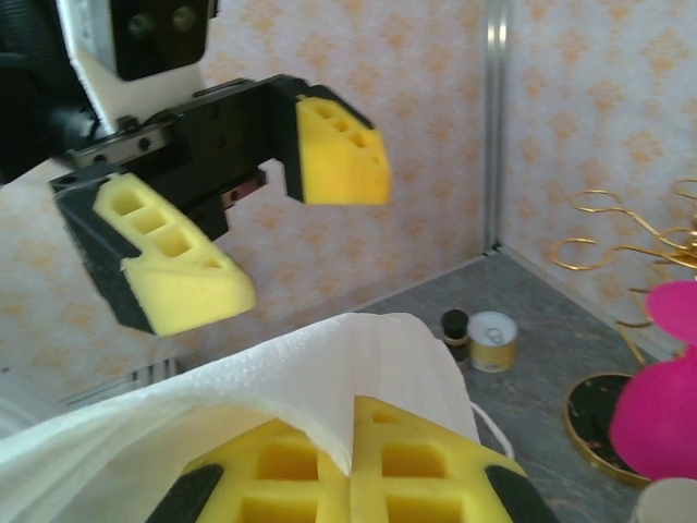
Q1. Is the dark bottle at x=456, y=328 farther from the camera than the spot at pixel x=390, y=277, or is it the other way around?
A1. The spot at pixel x=390, y=277

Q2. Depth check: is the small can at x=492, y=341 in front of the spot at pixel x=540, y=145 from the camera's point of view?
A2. Yes

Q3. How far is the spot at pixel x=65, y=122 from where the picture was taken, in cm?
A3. ~21 centimetres

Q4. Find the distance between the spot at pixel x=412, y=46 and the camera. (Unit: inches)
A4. ~28 inches

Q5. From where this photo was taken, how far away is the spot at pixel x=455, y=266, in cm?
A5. ~92 centimetres

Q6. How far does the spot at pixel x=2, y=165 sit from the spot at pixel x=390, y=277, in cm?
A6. ~77 centimetres

